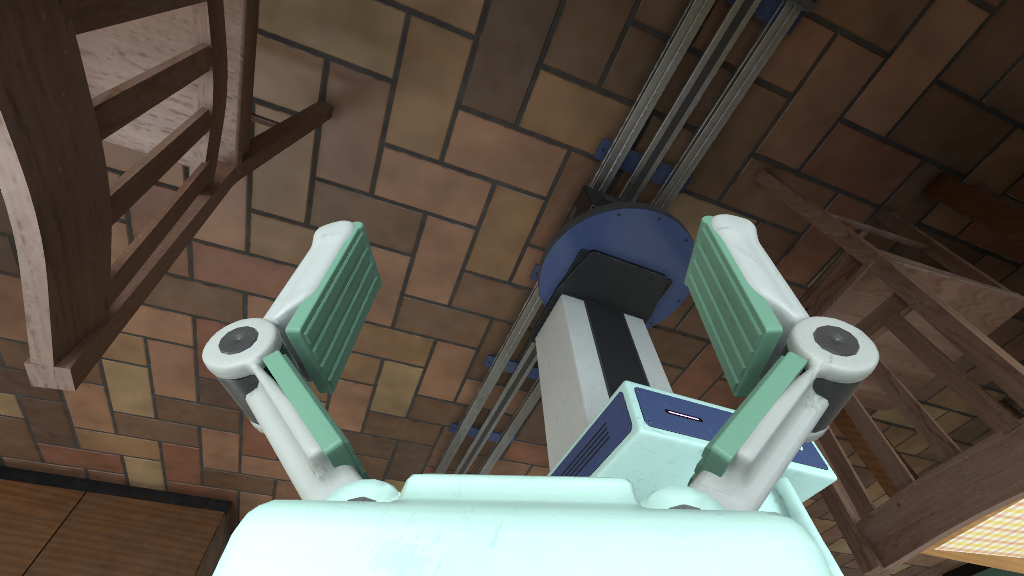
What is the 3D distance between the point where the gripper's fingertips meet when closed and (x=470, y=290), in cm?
139.9

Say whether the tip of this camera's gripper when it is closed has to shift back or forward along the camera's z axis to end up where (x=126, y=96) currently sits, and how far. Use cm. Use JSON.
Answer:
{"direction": "forward", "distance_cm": 27.3}

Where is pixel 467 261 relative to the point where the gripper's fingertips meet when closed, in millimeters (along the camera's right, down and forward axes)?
(-151, -75, 1323)

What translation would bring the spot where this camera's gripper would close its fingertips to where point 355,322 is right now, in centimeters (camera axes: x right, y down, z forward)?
(-4.9, 2.1, -1.0)

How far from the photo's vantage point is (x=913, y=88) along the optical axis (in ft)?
3.87

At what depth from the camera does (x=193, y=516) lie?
2109mm

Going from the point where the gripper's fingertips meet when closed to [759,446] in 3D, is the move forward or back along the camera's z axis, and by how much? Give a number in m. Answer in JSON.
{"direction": "back", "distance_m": 0.063}

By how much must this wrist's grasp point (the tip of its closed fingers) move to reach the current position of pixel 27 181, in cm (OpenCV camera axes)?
(-34.5, -6.3, 17.7)

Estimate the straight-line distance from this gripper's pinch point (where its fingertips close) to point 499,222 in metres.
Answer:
1.25

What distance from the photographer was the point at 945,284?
3.260ft

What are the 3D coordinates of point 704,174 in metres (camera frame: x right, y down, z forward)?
(0.563, -0.332, 1.303)

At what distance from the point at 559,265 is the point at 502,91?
473 mm

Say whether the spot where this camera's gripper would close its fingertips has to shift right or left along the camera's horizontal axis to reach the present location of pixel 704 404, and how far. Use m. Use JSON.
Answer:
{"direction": "right", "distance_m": 0.287}

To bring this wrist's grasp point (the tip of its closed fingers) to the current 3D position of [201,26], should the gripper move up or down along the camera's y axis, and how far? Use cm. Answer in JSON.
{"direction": "up", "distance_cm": 31.3}

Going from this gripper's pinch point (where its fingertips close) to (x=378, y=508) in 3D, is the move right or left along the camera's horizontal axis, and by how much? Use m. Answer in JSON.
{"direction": "left", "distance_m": 0.022}

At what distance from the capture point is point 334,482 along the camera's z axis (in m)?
0.08

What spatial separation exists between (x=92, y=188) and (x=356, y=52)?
0.86 meters

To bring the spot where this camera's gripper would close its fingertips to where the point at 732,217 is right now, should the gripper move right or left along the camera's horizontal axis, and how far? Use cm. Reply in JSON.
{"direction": "right", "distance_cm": 5.5}

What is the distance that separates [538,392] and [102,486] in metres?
2.14

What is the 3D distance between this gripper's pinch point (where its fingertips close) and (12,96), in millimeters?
380
